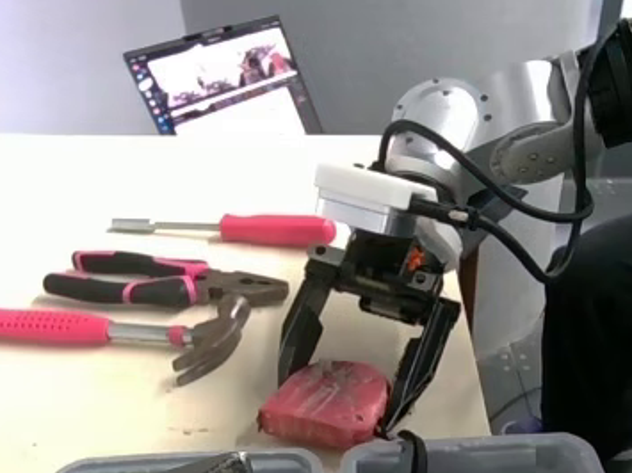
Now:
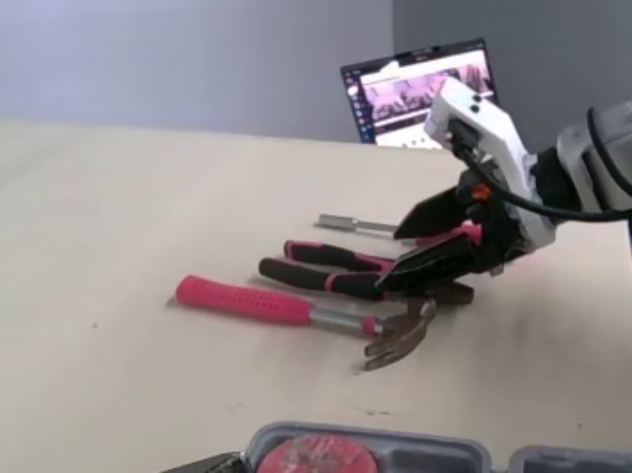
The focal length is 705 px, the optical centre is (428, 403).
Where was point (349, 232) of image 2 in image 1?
[147, 234]
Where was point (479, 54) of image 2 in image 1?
[276, 32]
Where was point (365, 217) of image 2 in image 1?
[164, 217]
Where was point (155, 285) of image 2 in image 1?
out of view
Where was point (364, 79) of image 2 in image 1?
[152, 64]
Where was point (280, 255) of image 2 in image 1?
[68, 268]
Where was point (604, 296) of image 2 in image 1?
hidden
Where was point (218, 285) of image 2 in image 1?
out of view
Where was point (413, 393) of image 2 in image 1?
[233, 404]
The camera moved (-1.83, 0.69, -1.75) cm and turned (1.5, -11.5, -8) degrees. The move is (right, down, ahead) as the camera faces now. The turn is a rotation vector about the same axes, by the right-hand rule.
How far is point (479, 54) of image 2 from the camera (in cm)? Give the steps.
In image 1: (276, 32)
Lens distortion: small
Corrected for the turn = (276, 32) rotated by (-1.5, 11.5, 8) degrees = (470, 53)
Shift in x = 470 - 479 = -9 px, too small to triangulate
Depth by eye ≈ 100.0 cm
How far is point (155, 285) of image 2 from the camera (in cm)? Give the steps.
In image 1: out of view, so can't triangulate
Depth by eye ≈ 48.0 cm
